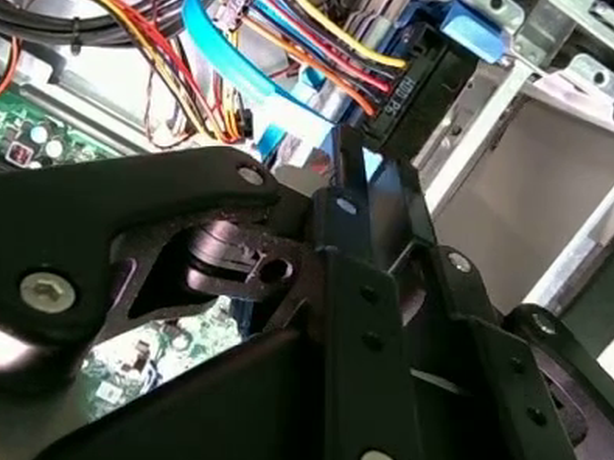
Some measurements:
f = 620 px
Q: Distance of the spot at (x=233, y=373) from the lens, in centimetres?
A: 8.0
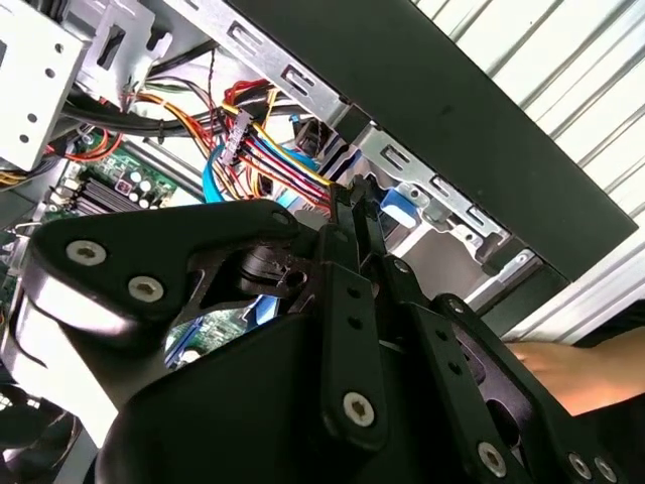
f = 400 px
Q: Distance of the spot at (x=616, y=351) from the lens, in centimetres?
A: 42.8
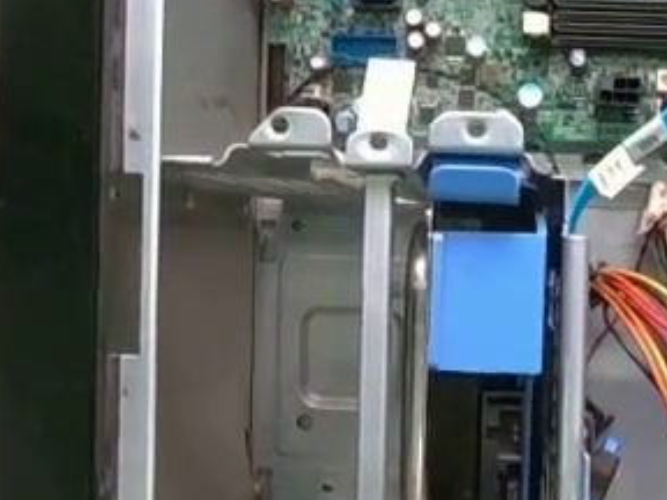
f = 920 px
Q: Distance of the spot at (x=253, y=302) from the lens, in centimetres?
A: 33.6
